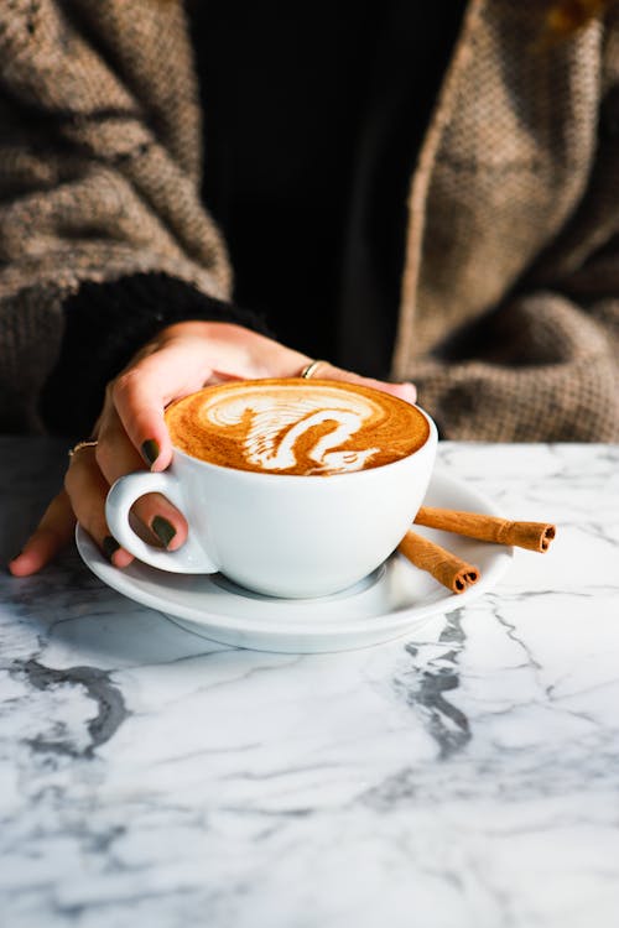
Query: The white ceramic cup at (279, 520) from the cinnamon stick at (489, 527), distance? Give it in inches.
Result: 3.9in.
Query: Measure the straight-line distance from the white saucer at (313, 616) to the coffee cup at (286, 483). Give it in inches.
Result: 2.1in.
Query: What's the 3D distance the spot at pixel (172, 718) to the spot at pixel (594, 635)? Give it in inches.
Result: 6.4in.
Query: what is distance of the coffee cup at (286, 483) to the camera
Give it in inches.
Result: 18.9in.
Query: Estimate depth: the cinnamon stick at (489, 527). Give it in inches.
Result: 21.4in.
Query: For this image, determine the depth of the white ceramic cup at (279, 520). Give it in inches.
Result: 19.1in.
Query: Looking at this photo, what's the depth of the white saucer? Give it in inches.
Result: 19.8in.
